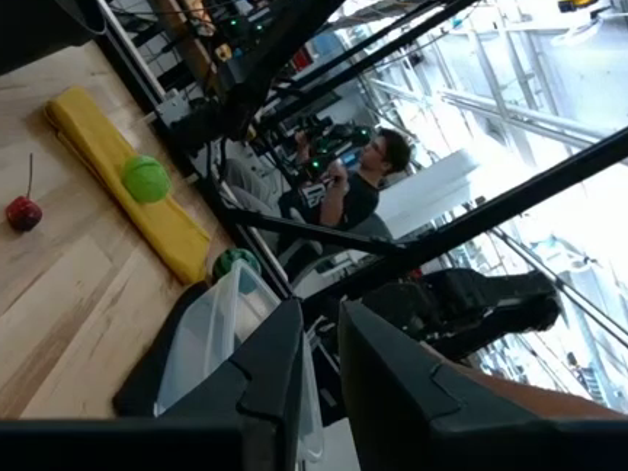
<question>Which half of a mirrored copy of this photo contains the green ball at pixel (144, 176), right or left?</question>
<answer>right</answer>
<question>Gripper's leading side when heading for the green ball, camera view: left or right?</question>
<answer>left</answer>
